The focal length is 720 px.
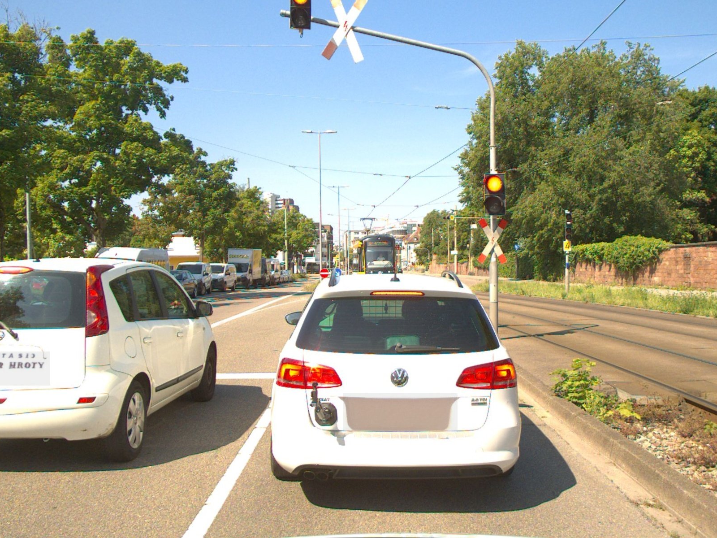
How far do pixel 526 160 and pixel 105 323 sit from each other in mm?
52884

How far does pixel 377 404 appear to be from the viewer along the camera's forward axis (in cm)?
444

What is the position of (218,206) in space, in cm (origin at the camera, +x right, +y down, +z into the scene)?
(-1070, -453, 5563)

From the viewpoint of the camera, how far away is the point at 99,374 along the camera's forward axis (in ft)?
17.5

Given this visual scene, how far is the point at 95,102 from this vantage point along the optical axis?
105 feet

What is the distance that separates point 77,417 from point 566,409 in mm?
4620

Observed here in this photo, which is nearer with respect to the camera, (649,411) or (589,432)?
(589,432)

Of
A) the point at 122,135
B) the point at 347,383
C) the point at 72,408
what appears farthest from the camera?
the point at 122,135

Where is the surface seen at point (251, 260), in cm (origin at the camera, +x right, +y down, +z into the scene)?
(-870, -68, 5912)

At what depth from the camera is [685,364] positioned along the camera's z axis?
31.7ft

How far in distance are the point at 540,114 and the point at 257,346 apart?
4607 cm

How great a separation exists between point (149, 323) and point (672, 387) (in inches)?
225

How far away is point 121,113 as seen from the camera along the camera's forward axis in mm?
34706

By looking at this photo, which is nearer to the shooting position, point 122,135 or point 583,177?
point 122,135

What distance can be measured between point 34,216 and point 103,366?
27675mm

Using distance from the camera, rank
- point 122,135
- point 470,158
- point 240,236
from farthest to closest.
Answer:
point 240,236 → point 470,158 → point 122,135

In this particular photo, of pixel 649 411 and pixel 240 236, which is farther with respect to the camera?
pixel 240 236

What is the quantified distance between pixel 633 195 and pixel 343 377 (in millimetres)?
48237

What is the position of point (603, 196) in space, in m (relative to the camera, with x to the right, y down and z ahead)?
(17.08, -4.81, 49.83)

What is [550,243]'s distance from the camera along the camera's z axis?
51902 mm

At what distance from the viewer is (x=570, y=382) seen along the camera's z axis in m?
7.69

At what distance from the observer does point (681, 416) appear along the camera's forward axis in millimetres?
7281

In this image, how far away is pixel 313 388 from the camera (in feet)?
14.7
